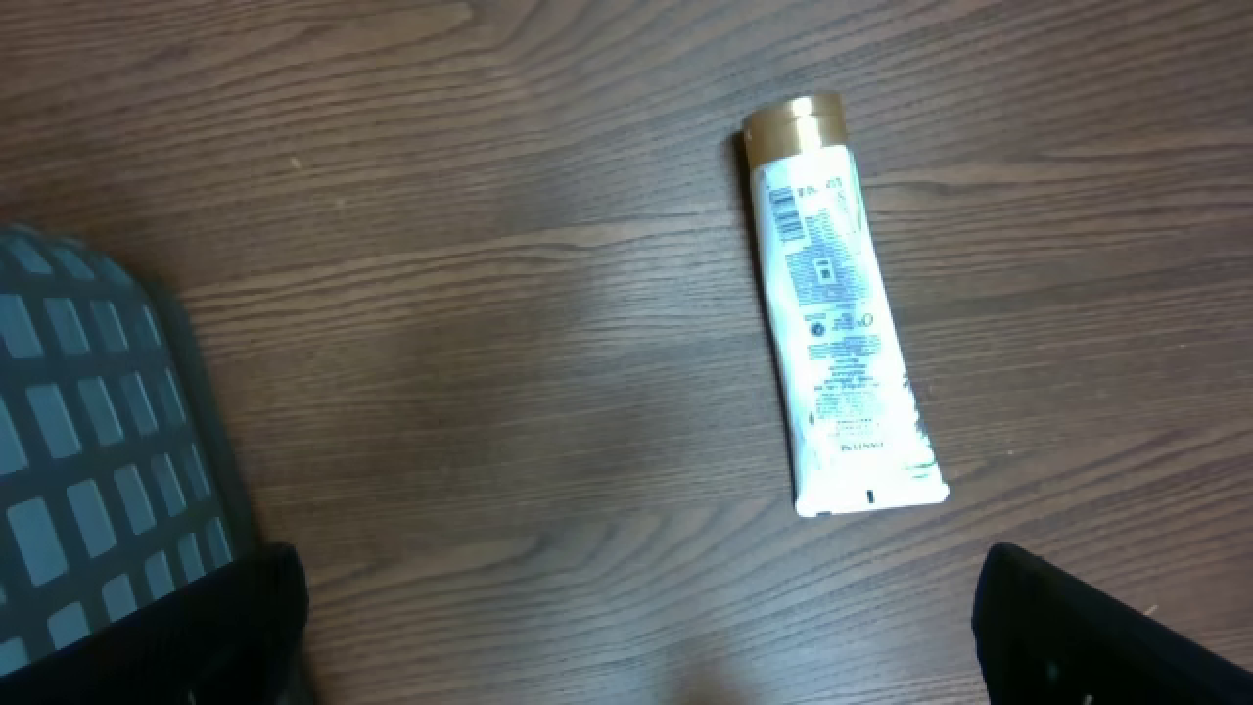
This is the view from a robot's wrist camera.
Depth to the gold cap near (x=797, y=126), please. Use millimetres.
About 293 millimetres
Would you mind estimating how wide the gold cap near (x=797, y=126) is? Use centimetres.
About 2.4 centimetres
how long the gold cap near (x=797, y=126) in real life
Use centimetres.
About 4.7 centimetres
